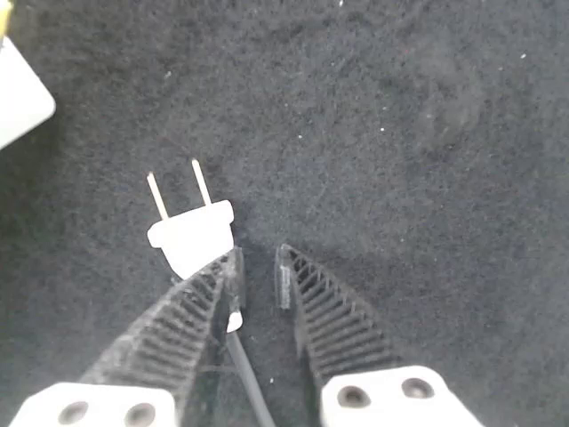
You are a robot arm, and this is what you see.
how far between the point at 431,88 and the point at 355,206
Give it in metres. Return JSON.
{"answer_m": 0.042}
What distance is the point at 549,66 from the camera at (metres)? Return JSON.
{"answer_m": 0.124}
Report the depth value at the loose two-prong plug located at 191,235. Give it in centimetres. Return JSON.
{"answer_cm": 12.1}
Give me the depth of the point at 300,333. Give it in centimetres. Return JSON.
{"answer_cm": 9.3}
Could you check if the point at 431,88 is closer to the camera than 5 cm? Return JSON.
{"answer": false}
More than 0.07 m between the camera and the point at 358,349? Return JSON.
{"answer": true}
